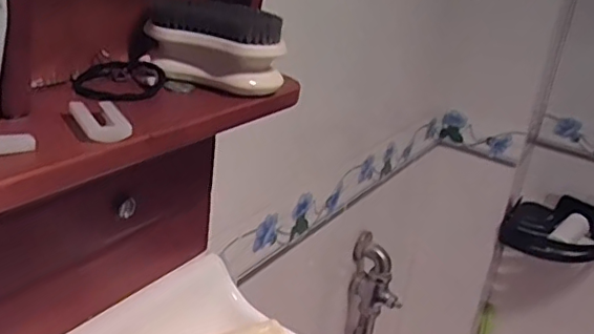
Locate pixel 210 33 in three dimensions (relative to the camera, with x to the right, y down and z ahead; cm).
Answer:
(-6.5, -10.1, 47.1)

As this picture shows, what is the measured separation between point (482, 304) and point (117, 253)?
4.853 feet

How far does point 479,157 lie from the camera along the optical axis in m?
1.501

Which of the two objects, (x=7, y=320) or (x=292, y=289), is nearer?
(x=7, y=320)

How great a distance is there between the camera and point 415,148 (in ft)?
4.577

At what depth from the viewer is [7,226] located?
1.531 ft

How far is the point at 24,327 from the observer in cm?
49.4

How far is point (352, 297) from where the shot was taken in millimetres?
1259

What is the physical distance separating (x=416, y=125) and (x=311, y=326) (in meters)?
0.551

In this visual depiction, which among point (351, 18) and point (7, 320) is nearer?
point (7, 320)

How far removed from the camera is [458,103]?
1490 millimetres

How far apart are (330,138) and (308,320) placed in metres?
0.525

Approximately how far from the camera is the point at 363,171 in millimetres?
1117

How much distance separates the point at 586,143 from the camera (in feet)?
5.153

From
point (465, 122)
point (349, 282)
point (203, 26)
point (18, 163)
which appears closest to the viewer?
point (18, 163)

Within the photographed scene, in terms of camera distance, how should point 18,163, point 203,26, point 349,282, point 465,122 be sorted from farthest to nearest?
point 465,122, point 349,282, point 203,26, point 18,163

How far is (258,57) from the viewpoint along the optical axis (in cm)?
47.7

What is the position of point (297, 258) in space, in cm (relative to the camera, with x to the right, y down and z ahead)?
(0.1, 18.3, 124.6)

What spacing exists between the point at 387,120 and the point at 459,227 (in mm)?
431

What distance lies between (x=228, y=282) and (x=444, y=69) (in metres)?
0.890

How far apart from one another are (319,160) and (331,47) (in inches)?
13.45

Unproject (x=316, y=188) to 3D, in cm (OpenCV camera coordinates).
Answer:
(5.4, 6.0, 174.1)

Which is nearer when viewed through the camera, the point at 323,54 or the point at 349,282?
the point at 349,282
